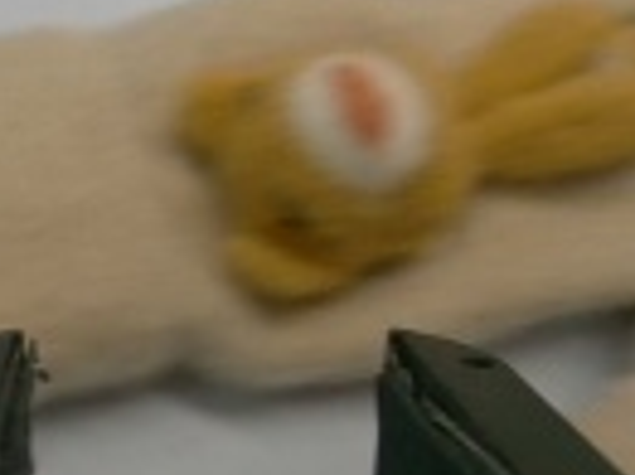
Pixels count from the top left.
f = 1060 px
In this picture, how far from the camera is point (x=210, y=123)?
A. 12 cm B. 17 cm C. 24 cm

B

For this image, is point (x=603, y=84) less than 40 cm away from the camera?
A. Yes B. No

A

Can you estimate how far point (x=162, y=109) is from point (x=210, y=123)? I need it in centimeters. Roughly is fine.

1 cm

